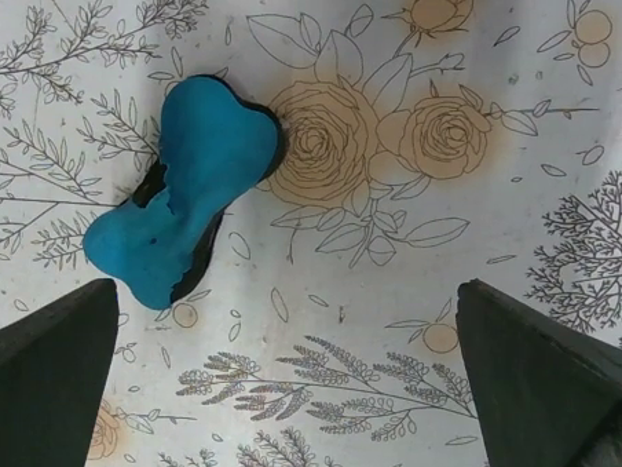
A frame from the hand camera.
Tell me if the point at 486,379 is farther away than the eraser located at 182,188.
Nope.

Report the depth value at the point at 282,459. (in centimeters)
Approximately 22.1 cm.

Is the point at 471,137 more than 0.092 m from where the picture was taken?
Yep.

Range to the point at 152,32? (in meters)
Approximately 0.193 m.

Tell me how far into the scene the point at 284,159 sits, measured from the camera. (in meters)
Approximately 0.196 m.

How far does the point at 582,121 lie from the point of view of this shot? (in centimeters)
Approximately 18.3 cm.

